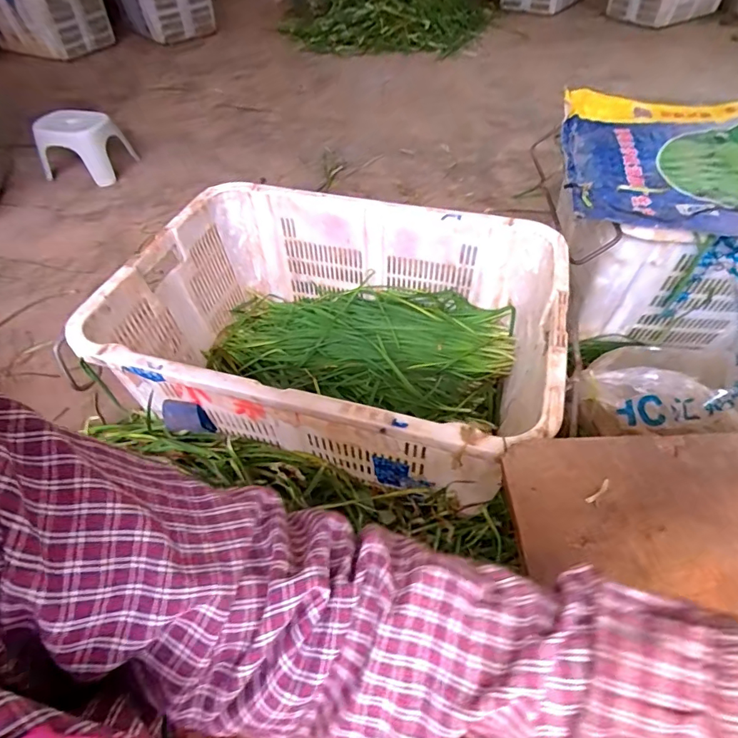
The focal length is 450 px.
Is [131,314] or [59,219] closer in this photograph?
[131,314]

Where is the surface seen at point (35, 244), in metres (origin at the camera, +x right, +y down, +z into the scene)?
(-0.978, -0.364, 1.304)

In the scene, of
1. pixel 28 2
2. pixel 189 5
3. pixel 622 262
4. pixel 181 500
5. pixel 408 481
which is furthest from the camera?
pixel 189 5

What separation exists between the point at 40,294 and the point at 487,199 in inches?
54.05

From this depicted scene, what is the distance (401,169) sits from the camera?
167.8cm

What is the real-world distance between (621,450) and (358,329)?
20.74 inches

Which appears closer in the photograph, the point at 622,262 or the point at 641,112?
the point at 622,262

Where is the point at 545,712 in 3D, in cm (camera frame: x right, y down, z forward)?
(8.1, 15.8, 20.4)

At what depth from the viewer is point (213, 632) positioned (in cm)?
21.2

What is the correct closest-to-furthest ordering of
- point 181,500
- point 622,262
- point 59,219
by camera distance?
1. point 181,500
2. point 622,262
3. point 59,219

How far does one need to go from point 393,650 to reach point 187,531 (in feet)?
0.396

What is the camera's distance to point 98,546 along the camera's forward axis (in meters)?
0.190

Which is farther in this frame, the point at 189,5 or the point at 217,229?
the point at 189,5

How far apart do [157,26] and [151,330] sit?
2.191m

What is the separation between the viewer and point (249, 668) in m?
0.219

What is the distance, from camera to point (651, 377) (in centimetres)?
70.9

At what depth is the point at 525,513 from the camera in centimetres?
43.2

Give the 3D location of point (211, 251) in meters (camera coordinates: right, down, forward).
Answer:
(-0.317, -0.235, 0.893)

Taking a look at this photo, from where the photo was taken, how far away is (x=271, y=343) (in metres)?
0.902

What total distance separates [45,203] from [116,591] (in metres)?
1.644

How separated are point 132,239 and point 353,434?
3.596ft

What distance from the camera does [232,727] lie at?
0.743 ft

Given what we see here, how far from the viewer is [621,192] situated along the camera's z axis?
2.600ft
